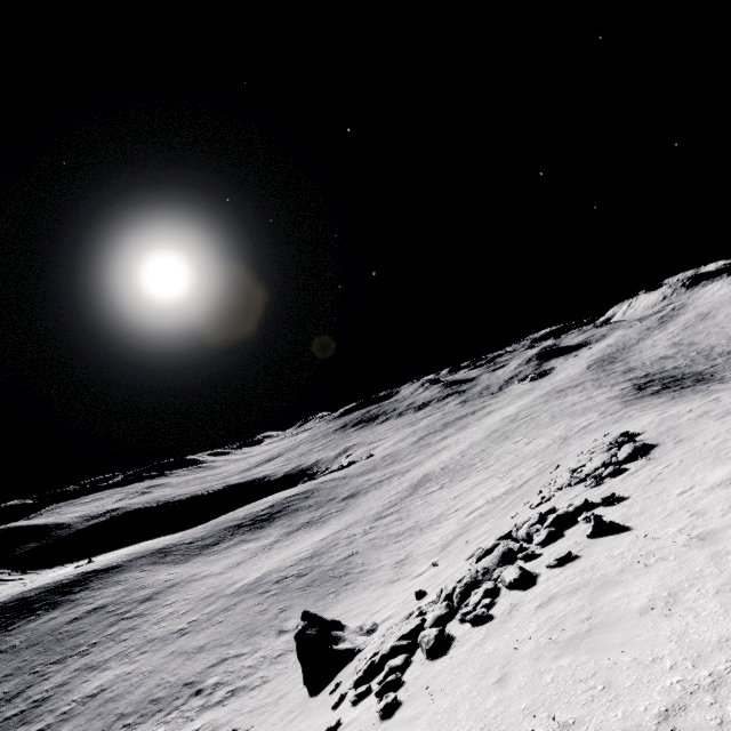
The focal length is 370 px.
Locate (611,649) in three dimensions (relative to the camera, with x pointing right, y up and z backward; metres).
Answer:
(3.63, -4.18, -5.39)

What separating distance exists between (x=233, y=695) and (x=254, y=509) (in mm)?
57121

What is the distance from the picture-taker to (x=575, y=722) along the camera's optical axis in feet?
14.7

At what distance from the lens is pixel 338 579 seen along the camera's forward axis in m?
25.8

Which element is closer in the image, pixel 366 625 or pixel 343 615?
pixel 366 625

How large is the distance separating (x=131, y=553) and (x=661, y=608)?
74795 millimetres

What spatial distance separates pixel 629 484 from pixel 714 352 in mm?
61703

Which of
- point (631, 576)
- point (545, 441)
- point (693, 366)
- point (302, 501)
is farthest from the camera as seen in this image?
point (302, 501)

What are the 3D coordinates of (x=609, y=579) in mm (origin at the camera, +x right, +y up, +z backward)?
(4957, -4353, -7430)

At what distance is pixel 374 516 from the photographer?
39594mm

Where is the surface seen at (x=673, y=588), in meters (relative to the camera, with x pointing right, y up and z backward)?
(5.06, -3.67, -6.00)

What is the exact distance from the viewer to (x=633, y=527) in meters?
9.39

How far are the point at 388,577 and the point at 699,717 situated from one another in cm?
2178

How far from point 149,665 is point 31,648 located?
21.8 meters

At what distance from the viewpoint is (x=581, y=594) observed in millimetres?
7438

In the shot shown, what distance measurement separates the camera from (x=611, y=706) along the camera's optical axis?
4410 mm

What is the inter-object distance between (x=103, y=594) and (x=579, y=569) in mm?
56220

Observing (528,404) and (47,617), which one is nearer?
(47,617)

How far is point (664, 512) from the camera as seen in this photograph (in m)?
9.27

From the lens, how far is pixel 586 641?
5883mm

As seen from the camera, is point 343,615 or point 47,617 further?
point 47,617

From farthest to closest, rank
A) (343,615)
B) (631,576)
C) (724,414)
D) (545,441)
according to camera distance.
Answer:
1. (545,441)
2. (343,615)
3. (724,414)
4. (631,576)

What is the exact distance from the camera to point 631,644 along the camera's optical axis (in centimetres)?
526
